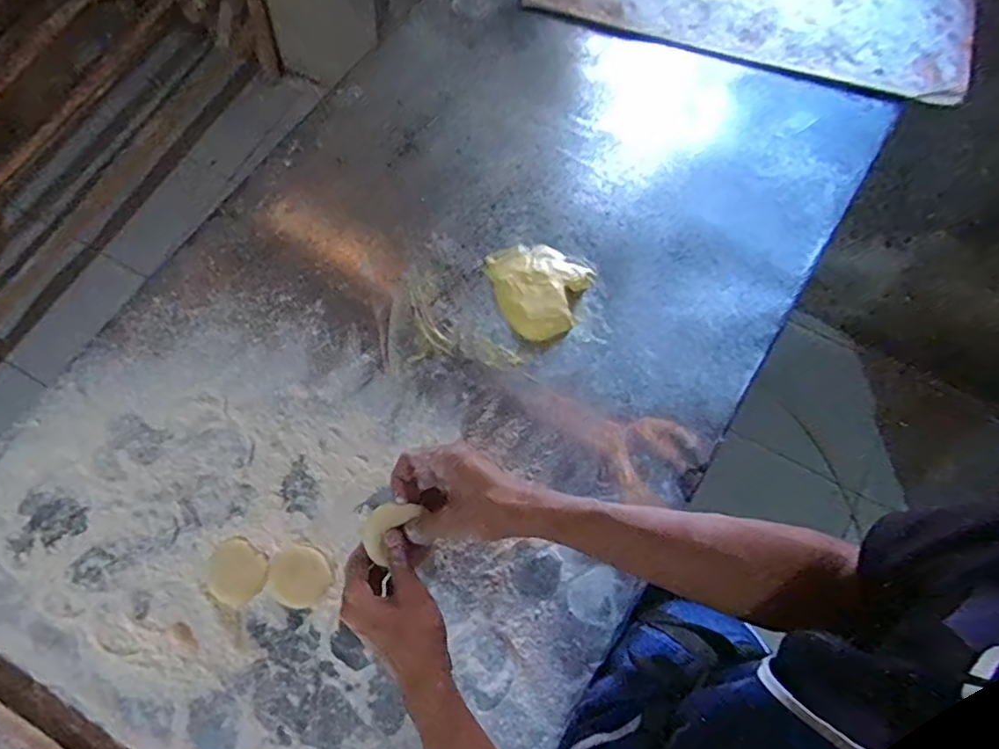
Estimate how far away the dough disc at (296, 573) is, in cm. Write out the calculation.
Endpoints: (266, 576), (334, 576)
True size ≈ 6.5 cm
Apparent size = 334 − 266 = 68 px
Focal length ≈ 600 px
Depth = focal length × true size / apparent size = 600 × 6.5 / 68 = 57.4 cm
